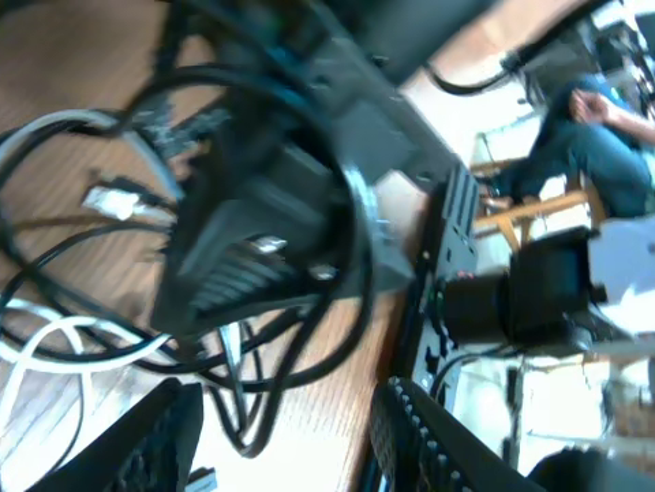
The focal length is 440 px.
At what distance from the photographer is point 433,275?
0.429 metres

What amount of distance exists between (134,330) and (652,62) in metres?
2.603

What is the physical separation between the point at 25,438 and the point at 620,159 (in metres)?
1.949

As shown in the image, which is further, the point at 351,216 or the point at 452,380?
the point at 452,380

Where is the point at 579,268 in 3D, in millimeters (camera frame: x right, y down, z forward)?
(174, 16, 324)

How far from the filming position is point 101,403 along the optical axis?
0.716ft

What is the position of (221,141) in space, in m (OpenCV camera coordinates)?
(-0.021, -0.021, 0.087)

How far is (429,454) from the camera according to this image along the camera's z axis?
0.072m

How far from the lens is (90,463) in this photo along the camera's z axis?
0.189 ft

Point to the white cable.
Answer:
(14, 356)

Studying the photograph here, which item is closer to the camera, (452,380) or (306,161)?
(306,161)

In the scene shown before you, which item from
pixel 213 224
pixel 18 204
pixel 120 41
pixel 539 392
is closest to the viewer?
pixel 213 224

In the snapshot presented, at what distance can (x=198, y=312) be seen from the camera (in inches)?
4.82

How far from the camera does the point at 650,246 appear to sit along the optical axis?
11.60 inches

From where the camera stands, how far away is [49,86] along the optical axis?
0.750ft

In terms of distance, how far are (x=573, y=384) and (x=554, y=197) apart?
1.021m

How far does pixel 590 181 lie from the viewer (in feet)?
5.812
